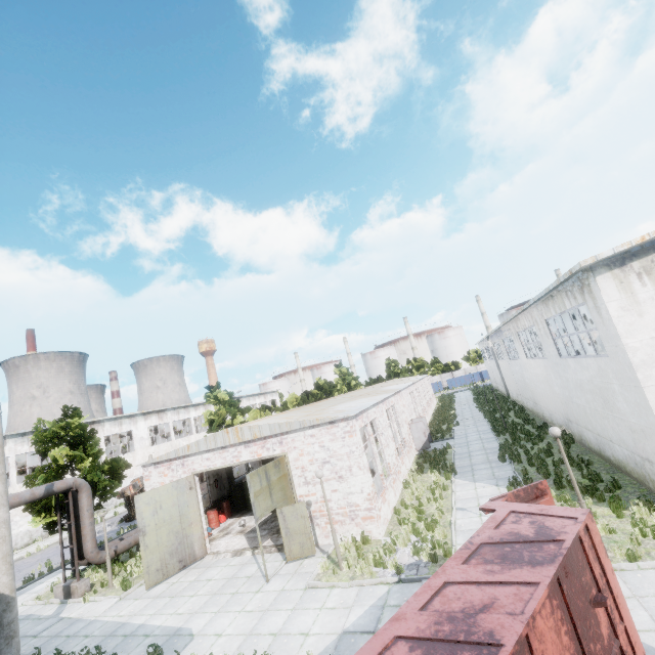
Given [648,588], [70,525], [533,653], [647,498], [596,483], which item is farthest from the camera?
[70,525]

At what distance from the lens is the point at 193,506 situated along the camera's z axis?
54.0 ft

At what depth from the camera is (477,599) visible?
168 inches

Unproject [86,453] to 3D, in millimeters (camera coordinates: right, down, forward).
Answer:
(-13615, 7140, 18500)

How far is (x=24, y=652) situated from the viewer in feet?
39.1

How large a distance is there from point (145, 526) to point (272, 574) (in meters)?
6.38

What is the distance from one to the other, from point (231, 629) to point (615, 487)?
14386 mm

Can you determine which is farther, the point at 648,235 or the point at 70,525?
the point at 70,525

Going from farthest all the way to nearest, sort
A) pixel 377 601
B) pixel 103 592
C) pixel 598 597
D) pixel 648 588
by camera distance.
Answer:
1. pixel 103 592
2. pixel 377 601
3. pixel 648 588
4. pixel 598 597

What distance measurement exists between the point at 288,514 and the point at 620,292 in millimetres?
14385

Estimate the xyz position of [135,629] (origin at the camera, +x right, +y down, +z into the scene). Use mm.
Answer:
(-6715, 10583, 11461)

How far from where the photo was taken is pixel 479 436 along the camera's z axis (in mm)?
25812

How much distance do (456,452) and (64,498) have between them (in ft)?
77.3

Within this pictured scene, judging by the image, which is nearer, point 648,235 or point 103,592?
point 648,235

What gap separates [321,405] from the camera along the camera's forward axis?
2156 centimetres

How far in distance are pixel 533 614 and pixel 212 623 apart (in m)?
11.2

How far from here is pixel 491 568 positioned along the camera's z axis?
474 cm

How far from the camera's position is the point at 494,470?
1767 centimetres

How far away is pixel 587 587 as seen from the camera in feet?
15.8

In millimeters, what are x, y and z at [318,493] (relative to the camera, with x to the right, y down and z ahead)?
(-385, 7351, 14477)

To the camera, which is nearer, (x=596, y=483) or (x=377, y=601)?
(x=377, y=601)

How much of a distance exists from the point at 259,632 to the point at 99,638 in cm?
663

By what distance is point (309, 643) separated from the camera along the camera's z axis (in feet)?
28.5
